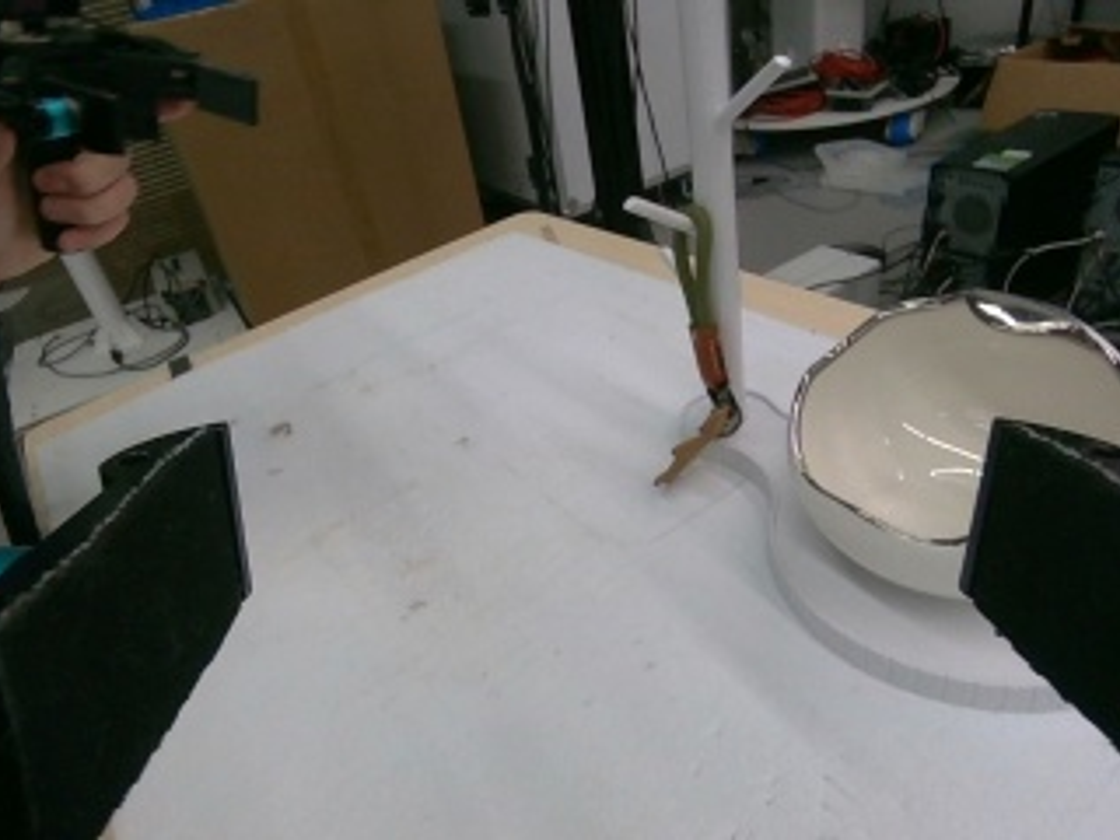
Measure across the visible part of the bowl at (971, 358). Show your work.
True span: about 12.6 cm
Opposite edges: (819, 529), (1089, 329)
Span in pixels = sqrt((1089 - 819)^2 + (529 - 329)^2) = 336 px
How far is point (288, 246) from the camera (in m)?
2.023
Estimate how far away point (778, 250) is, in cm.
231.9
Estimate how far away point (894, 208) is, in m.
2.402
